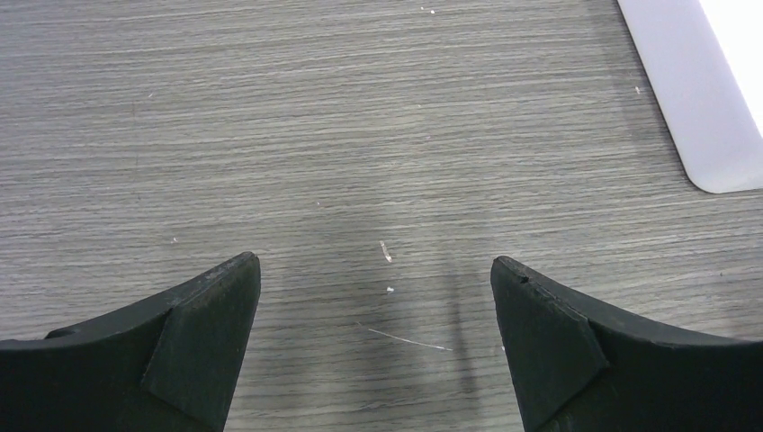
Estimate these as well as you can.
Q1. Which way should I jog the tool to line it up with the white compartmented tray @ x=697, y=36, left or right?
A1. Right for the white compartmented tray @ x=697, y=36.

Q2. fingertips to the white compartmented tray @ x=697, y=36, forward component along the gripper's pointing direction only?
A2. Approximately 9.4 centimetres.

